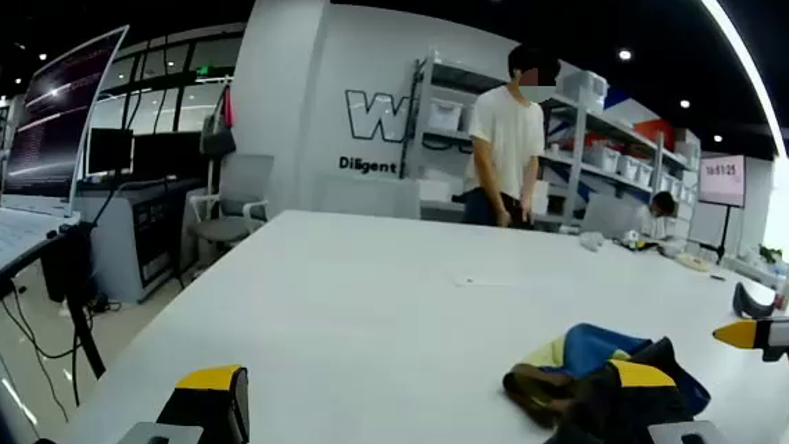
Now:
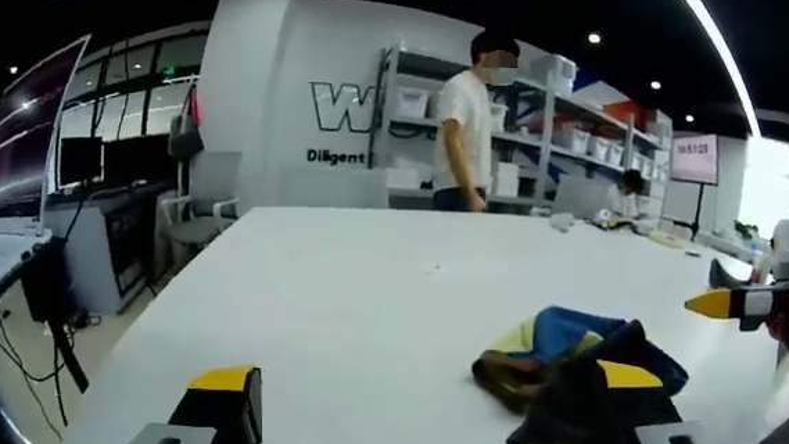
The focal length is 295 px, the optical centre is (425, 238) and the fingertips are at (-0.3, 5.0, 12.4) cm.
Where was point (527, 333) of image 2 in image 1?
[558, 350]
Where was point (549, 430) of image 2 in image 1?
out of view
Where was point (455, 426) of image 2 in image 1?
[483, 438]
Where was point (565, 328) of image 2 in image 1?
[594, 345]
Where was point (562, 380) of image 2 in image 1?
[592, 396]
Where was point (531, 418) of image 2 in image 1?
[561, 433]
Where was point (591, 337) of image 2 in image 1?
[619, 355]
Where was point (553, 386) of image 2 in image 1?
[584, 402]
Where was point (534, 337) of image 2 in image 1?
[564, 354]
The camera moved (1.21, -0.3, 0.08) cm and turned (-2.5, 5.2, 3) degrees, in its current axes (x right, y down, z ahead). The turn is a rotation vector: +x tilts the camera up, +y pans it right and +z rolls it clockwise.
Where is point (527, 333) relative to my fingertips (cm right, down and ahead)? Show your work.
Same point in image 1: (558, 350)
Lens distortion: too large to triangulate
Depth by eye ≈ 29.4 cm
Right of the camera ≈ 11.1 cm
Down from the camera ≈ 10.3 cm
Offset = (right, down, depth) - fingertips = (11.1, 10.3, 29.4) - (-0.3, 5.0, 12.4) = (11.4, 5.3, 17.0) cm
Would closing now pinch that exact spot? no
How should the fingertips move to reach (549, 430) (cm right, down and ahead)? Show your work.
Same point in image 1: out of view, so can't triangulate
Depth by eye ≈ 14.5 cm
Right of the camera ≈ 7.9 cm
Down from the camera ≈ 12.1 cm
Offset = (right, down, depth) - fingertips = (7.9, 12.1, 14.5) - (-0.3, 5.0, 12.4) = (8.2, 7.1, 2.1) cm
Would closing now pinch that exact spot? no
